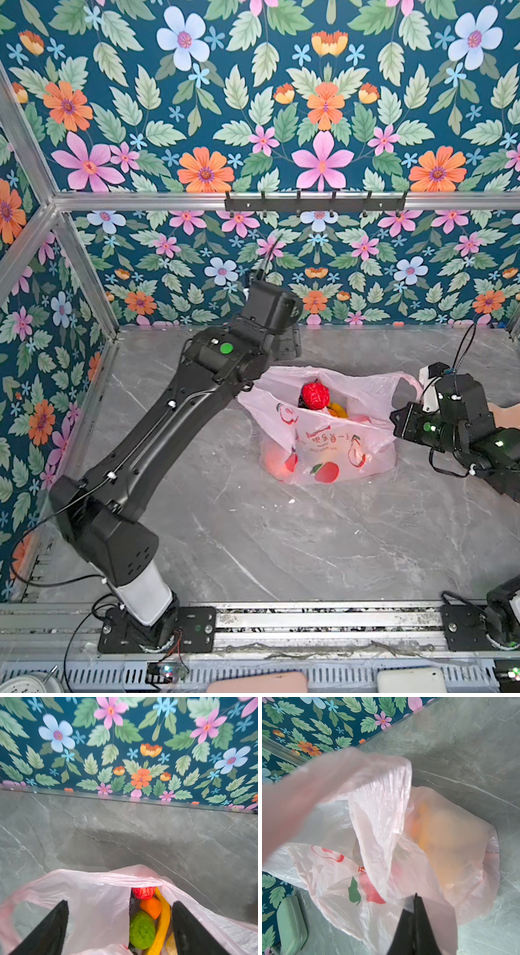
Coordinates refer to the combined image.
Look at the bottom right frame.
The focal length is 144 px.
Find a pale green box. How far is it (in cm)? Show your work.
Location: (292, 922)
Edge pixels: (278, 926), (305, 923)
Apparent size = sqrt((305 - 278)^2 + (926 - 923)^2) = 27 px
Physical size: about 9.3 cm
Depth = focal length * physical size / apparent size = 144 * 9.3 / 27 = 49.6 cm
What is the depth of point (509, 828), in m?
0.23
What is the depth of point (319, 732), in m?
0.54
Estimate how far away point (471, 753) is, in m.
0.30
